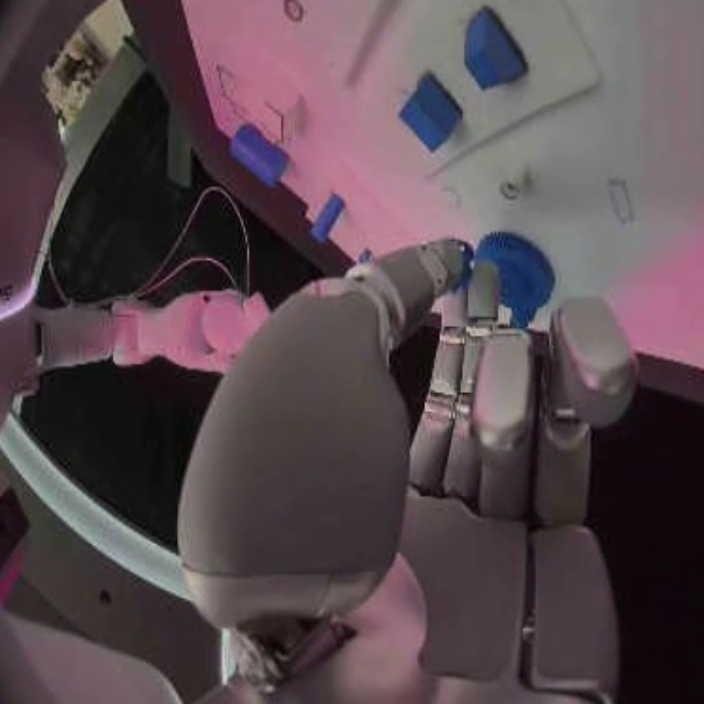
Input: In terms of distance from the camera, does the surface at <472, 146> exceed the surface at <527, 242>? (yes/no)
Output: no
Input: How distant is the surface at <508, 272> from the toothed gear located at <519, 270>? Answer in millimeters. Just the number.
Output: 8
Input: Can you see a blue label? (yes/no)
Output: no
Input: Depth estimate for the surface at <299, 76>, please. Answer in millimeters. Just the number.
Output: 131
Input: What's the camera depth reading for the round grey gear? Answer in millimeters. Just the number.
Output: no round grey gear in view
